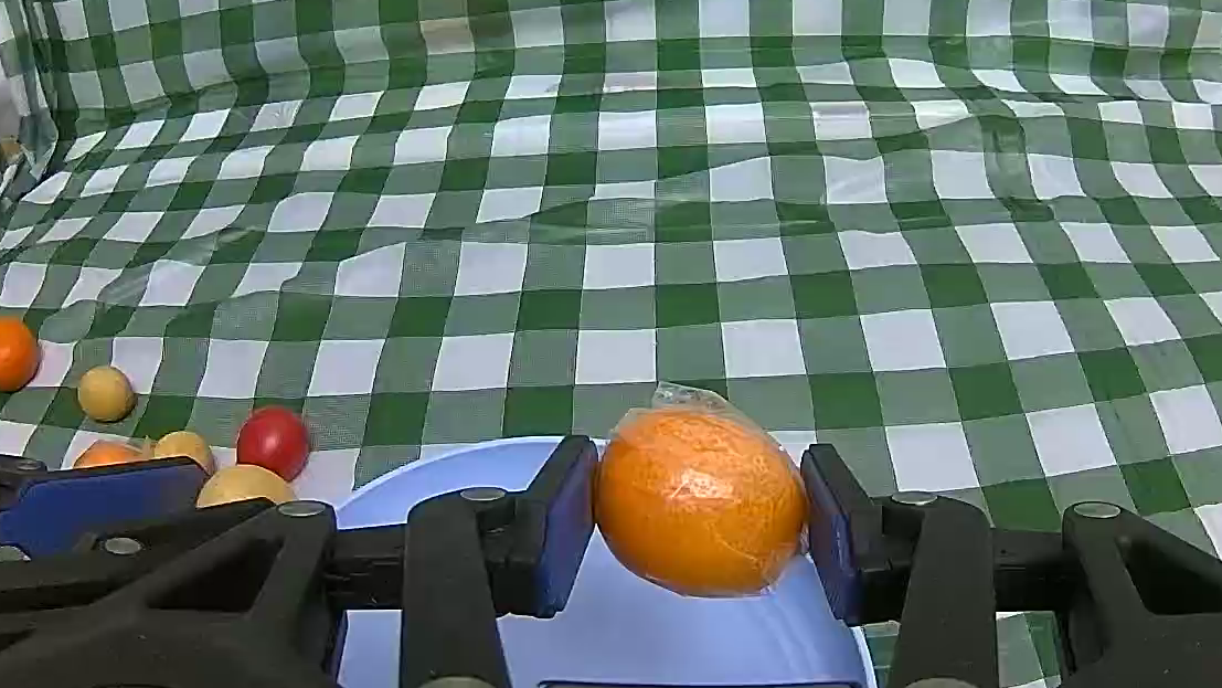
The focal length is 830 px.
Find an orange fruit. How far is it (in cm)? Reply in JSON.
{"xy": [698, 499], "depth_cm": 12.2}
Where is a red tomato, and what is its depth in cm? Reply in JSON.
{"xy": [275, 440], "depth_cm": 29.7}
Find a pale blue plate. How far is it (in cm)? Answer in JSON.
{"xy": [625, 628], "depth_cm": 25.1}
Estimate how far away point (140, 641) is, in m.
0.053
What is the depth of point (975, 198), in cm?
42.9
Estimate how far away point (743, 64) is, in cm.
53.5
